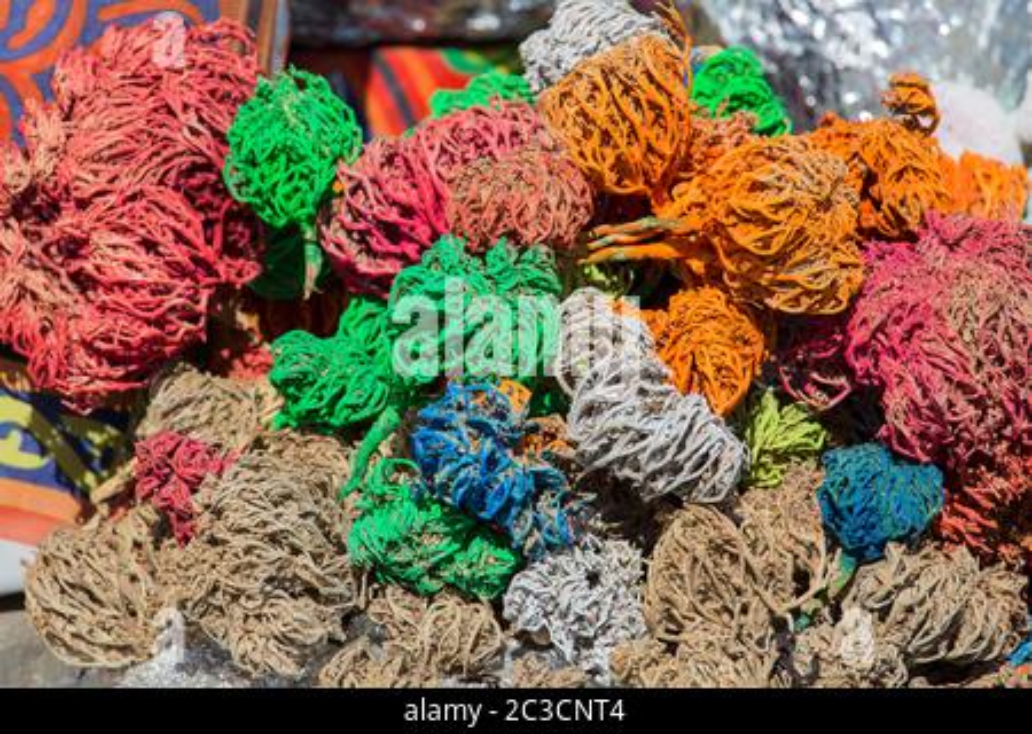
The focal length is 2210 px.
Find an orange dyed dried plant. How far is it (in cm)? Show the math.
Pixel: (757, 228)
Endpoints: (599, 228), (854, 230)
Apparent size = √((854 − 599)² + (230 − 228)²) = 255 px
Actual size ≈ 9.0 cm
Depth = focal length × actual size ÷ apparent size = 2210 × 9.0 ÷ 255 = 78.0 cm
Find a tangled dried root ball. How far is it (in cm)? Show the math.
Pixel: (271, 556)
Endpoints: (251, 673), (290, 434)
Apparent size = √((290 − 251)² + (673 − 434)²) = 242 px
Actual size ≈ 8.6 cm
Depth = focal length × actual size ÷ apparent size = 2210 × 8.6 ÷ 242 = 78.5 cm
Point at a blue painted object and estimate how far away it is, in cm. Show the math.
Pixel: (491, 469)
Endpoints: (432, 404), (565, 547)
Apparent size = √((565 − 432)² + (547 − 404)²) = 195 px
Actual size ≈ 6.7 cm
Depth = focal length × actual size ÷ apparent size = 2210 × 6.7 ÷ 195 = 75.9 cm
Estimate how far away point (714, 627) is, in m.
0.768
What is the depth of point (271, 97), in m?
0.823
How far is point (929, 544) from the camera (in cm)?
80.0
